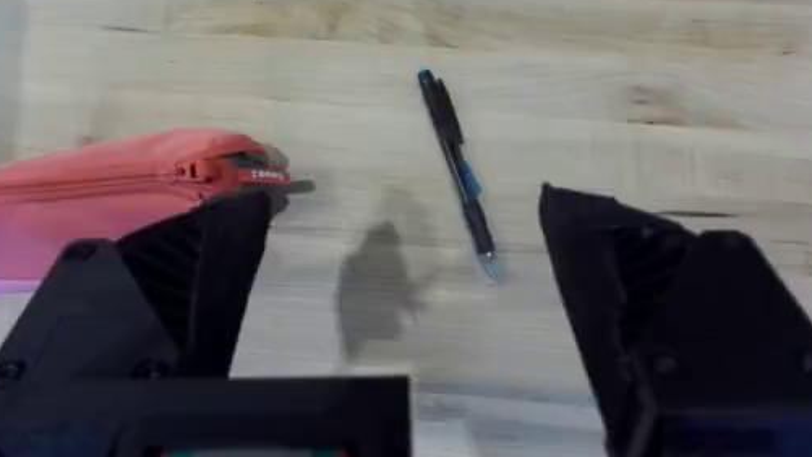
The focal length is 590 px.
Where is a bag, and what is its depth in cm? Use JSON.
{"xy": [2, 214], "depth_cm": 30.8}
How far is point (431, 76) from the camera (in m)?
0.397
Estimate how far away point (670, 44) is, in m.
0.403
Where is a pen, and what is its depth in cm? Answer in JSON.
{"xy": [435, 93], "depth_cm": 39.4}
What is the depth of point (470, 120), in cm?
39.8
